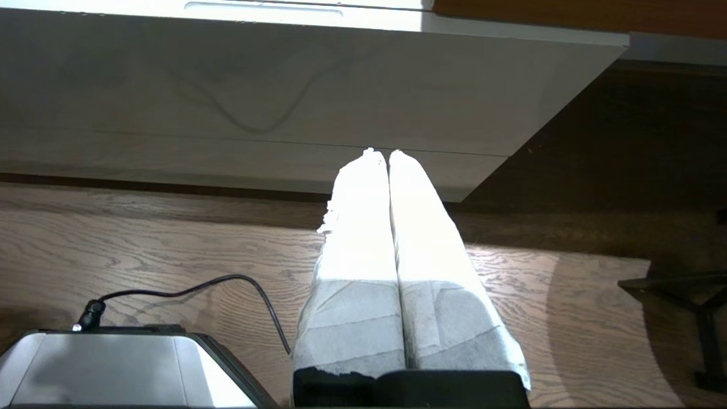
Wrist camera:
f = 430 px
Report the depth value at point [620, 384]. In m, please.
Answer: 0.818 m
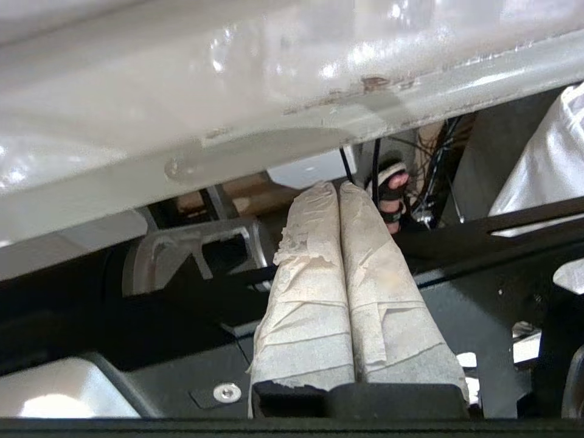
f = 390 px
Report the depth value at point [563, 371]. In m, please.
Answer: 0.151 m
